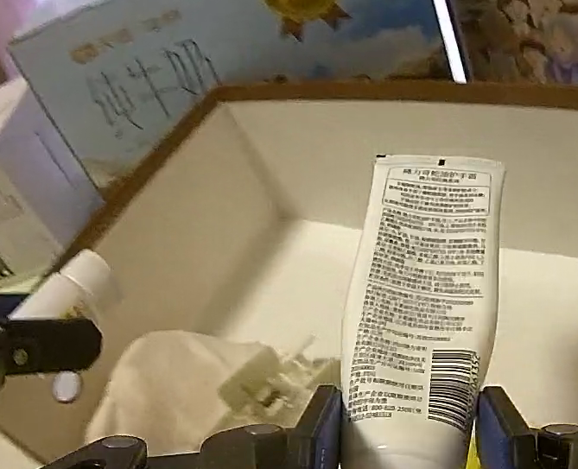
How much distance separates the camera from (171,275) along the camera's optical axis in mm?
400

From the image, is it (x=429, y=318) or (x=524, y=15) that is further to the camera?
(x=524, y=15)

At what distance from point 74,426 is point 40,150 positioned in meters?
0.283

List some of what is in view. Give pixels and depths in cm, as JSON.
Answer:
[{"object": "white tube", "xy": [421, 341], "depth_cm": 14.8}, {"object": "bottle", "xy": [71, 289], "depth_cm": 23.1}, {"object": "cream cloth", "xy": [170, 376], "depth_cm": 34.0}]

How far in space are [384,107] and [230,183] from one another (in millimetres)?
133

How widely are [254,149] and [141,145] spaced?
0.276ft

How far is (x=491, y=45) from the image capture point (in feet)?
1.368

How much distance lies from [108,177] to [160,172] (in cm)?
10.6

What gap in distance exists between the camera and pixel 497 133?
0.310 m

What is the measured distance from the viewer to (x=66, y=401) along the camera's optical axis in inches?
13.36

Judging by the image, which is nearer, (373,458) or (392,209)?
(373,458)

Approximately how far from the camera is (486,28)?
0.410 meters

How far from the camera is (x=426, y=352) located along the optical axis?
14.5 cm

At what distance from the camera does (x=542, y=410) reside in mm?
289

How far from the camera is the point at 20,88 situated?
1.762ft

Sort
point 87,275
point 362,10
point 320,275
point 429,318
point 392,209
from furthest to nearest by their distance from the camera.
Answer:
point 320,275 → point 362,10 → point 87,275 → point 392,209 → point 429,318

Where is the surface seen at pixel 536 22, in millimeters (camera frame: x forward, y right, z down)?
(375, 154, -138)

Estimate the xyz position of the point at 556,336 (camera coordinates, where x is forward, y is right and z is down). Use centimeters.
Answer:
(31.5, 13.9, 5.4)
